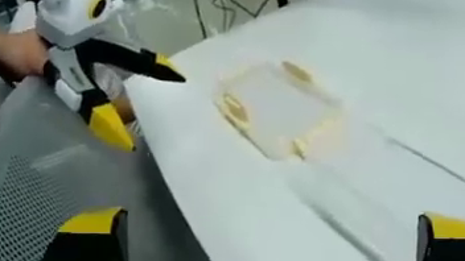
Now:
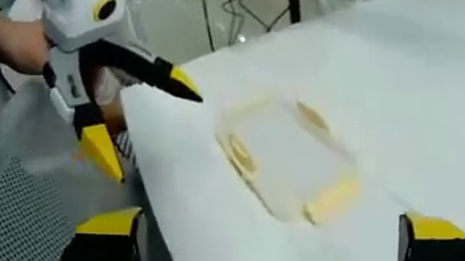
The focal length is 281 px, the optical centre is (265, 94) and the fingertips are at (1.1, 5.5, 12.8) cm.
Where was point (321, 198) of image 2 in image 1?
[310, 137]
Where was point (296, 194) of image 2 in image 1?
[286, 137]
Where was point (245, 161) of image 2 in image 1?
[238, 112]
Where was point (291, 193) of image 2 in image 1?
[282, 137]
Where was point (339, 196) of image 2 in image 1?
[326, 134]
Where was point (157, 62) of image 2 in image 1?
[142, 52]
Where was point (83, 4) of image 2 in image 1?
[78, 5]
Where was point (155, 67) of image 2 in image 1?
[141, 57]
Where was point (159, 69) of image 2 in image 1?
[144, 57]
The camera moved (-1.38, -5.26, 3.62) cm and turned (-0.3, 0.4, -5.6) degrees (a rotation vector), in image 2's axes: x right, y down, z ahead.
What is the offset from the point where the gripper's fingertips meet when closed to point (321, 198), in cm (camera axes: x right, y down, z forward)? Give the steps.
Same point in image 1: (310, 137)
Lens distortion: too large to triangulate
Depth ~ 25.5 cm
Right of the camera ~ 5.4 cm
Down from the camera ~ 10.1 cm
From the fingertips = (right, down, depth) - fingertips = (5.4, 10.1, 25.5) - (1.1, 5.5, 12.8) = (4.3, 4.6, 12.7) cm
Would closing now pinch that exact spot? no
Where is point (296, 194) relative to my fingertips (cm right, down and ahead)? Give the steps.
Same point in image 1: (286, 137)
Lens distortion: too large to triangulate
Depth ~ 26.4 cm
Right of the camera ~ 3.0 cm
Down from the camera ~ 9.9 cm
From the fingertips = (right, down, depth) - fingertips = (3.0, 9.9, 26.4) - (1.1, 5.5, 12.8) = (1.9, 4.4, 13.6) cm
Would closing now pinch that exact spot? no
